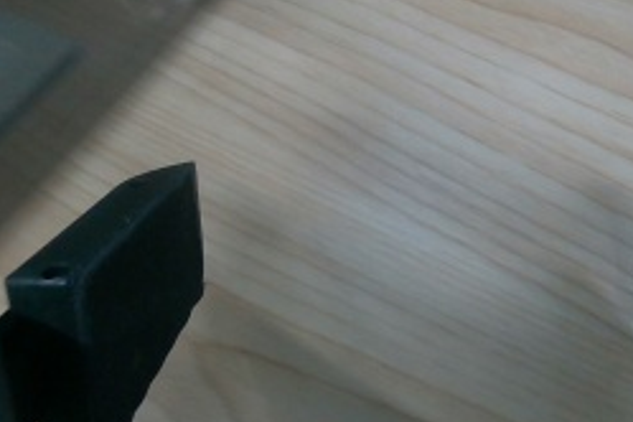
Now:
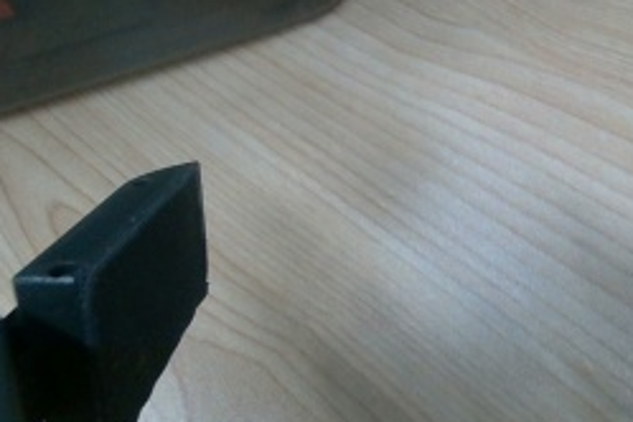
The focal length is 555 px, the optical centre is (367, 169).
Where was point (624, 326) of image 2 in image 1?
[224, 34]
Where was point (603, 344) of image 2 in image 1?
[205, 48]
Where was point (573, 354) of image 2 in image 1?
[179, 59]
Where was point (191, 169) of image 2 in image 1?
on the gripper
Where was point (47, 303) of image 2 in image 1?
on the gripper
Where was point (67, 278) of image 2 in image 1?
on the gripper
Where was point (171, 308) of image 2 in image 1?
on the gripper
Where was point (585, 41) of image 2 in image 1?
out of view
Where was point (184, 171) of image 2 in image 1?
on the gripper
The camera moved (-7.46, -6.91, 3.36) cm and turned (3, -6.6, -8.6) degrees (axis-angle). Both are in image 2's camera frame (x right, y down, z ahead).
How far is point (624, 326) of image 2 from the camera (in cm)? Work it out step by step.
Match in image 1: (224, 34)
Lens distortion: small
Corrected for the turn = (224, 34) rotated by (-3, 6.6, 8.6) degrees = (310, 52)
Parallax in x = 310 - 624 = -314 px
Pixels from centre = 310 - 367 = -57 px
Depth = (focal length * move right - pixels from centre * move ahead) / parallax = (555 * (-7.46) - (-57) * 3.36) / (-314) = (-4140.3 - (-191.52)) / (-314) = -3948.78 / (-314) = 12.6 cm
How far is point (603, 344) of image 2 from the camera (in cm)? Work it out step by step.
Match in image 1: (205, 48)
Lens distortion: small
Corrected for the turn = (205, 48) rotated by (-3, 6.6, 8.6) degrees = (290, 63)
Parallax in x = 290 - 603 = -313 px
Pixels from centre = 290 - 367 = -77 px
Depth = (focal length * move right - pixels from centre * move ahead) / parallax = (555 * (-7.46) - (-77) * 3.36) / (-313) = (-4140.3 - (-258.72)) / (-313) = -3881.58 / (-313) = 12.4 cm
